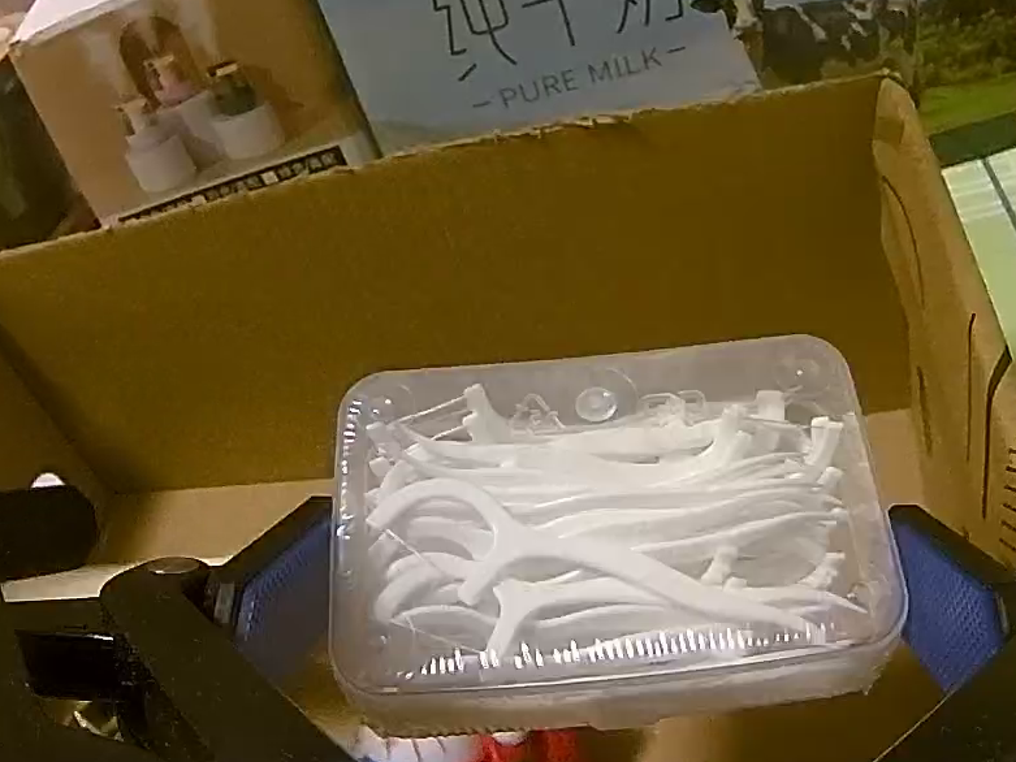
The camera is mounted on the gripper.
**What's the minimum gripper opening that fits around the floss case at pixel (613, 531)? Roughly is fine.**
~0.07m.

